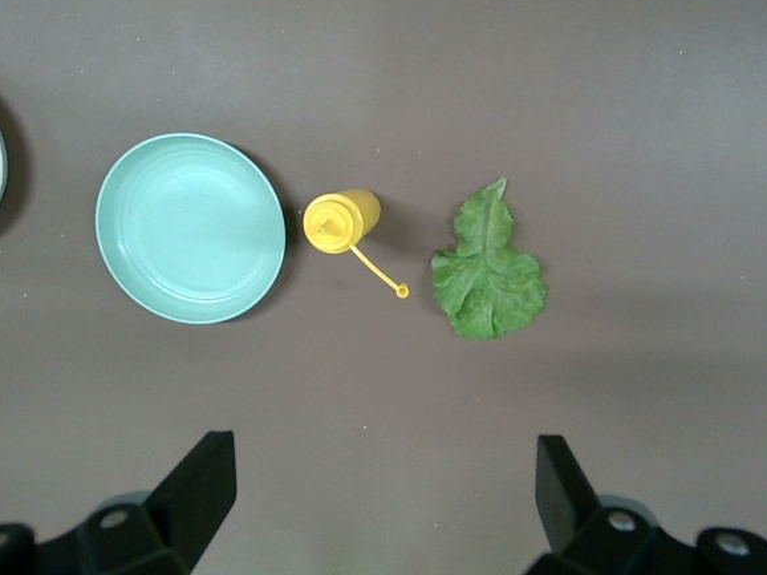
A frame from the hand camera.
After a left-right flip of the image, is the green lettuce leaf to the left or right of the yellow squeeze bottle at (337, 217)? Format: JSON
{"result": "left"}
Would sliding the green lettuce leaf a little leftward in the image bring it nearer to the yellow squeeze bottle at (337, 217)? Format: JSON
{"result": "yes"}
